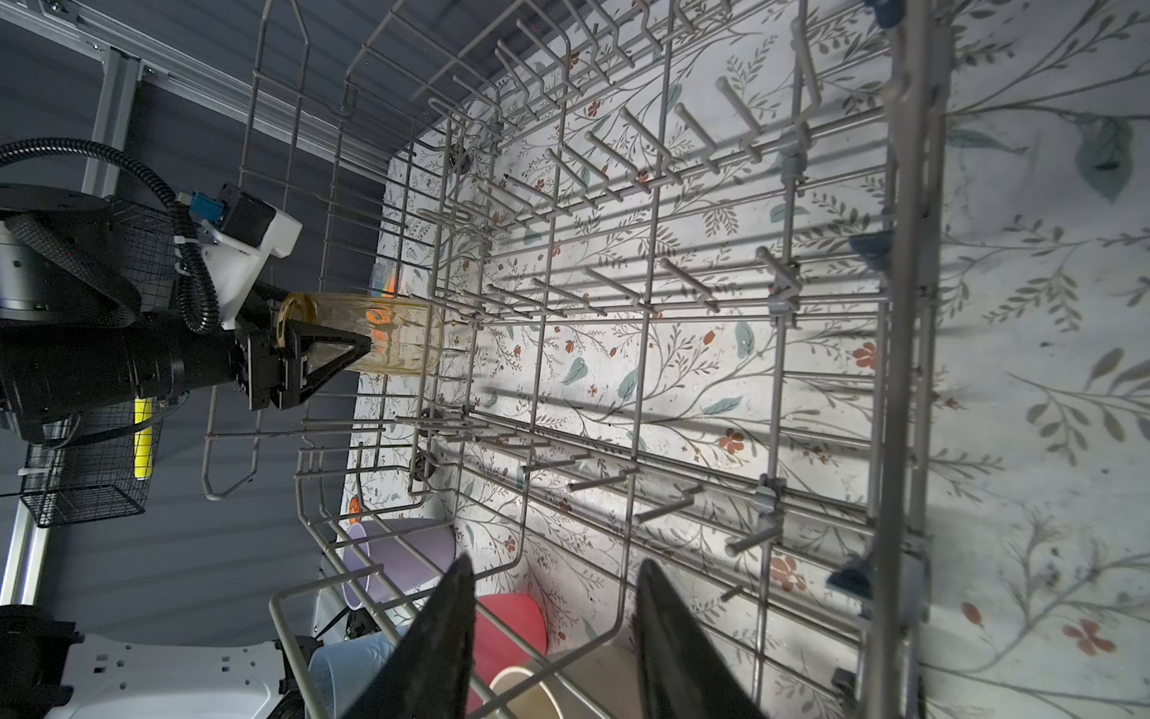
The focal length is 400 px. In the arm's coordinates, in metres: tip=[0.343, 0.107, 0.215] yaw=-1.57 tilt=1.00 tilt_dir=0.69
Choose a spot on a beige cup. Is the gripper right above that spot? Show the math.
Beige cup: at (553, 695)
Going straight down, the gripper lands at: (770, 511)
Offset right in the picture ~ -0.106 m
Offset up in the picture ~ -0.092 m
Picture right, in the arm's axes = (cos(yaw), sin(yaw)) = (cos(-1.57), sin(-1.57)) = (0.001, -1.000)
Picture up, in the arm's axes = (-sin(yaw), cos(yaw)) = (1.000, 0.001)
Move = offset right * picture right + offset up * picture up = -0.106 * (0.001, -1.000) + (-0.092) * (1.000, 0.001) = (-0.092, 0.106) m
New position = tip + move = (0.343, 0.107) + (-0.092, 0.106) = (0.251, 0.213) m
Distance to move = sqrt((-0.092)**2 + 0.106**2) = 0.140 m
Lined up (within 0.02 m)? 0.140 >= 0.02, so no
